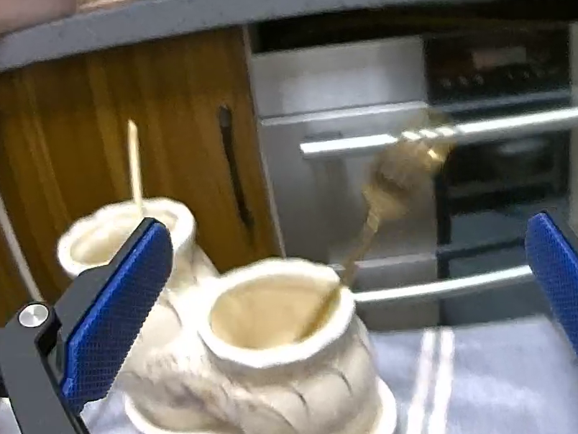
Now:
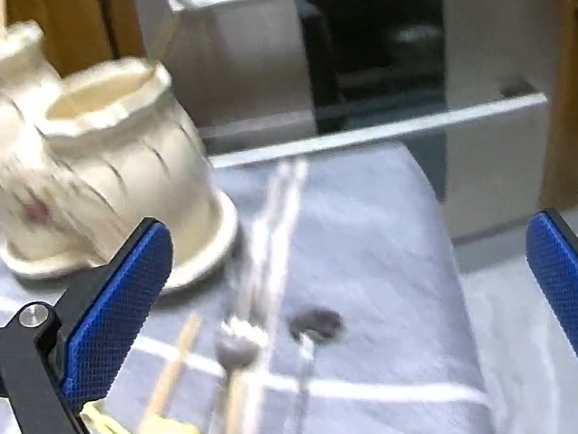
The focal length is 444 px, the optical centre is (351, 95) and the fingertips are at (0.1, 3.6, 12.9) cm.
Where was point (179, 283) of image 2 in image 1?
out of view
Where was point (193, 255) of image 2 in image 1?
out of view
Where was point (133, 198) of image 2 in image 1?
[315, 416]
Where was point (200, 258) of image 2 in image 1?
out of view
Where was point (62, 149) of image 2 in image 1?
[242, 374]
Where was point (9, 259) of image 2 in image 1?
[142, 424]
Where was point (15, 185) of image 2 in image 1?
[168, 380]
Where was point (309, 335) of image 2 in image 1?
out of view
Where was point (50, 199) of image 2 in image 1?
[210, 398]
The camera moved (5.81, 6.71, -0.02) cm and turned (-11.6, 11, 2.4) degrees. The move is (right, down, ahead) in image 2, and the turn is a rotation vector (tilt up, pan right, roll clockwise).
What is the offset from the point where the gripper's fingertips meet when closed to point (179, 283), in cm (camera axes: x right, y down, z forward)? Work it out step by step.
Match in image 1: out of view, so can't triangulate
Estimated depth ≈ 21.0 cm
Right of the camera ≈ -9.2 cm
Down from the camera ≈ 10.0 cm
Offset = (right, down, depth) - fingertips = (-9.2, 10.0, 21.0) - (0.1, 3.6, 12.9) = (-9.3, 6.4, 8.1) cm
Is that point where the fingertips would close? no
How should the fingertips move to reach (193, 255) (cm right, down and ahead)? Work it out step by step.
Match in image 1: out of view, so can't triangulate
Estimated depth ≈ 22.5 cm
Right of the camera ≈ -8.8 cm
Down from the camera ≈ 8.9 cm
Offset = (right, down, depth) - fingertips = (-8.8, 8.9, 22.5) - (0.1, 3.6, 12.9) = (-8.9, 5.3, 9.6) cm
Is that point where the fingertips would close? no
